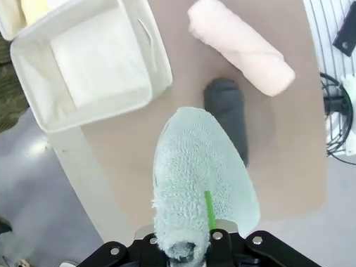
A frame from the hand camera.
**Let me know how far beyond the pale teal towel seen at (x=198, y=164) the surface at (x=110, y=166) sits along the viewing direction. Reply in plain English.**
My estimate is 51.9 cm.

**What's the as-the-crow-flies distance from the pale teal towel seen at (x=198, y=164) to the surface at (x=344, y=17)? Reply in plain English.**
I'd say 64.9 cm.

**Does the surface at (x=60, y=218) appear closer to the camera than the surface at (x=286, y=23) in this picture? Answer yes or no.**
No.

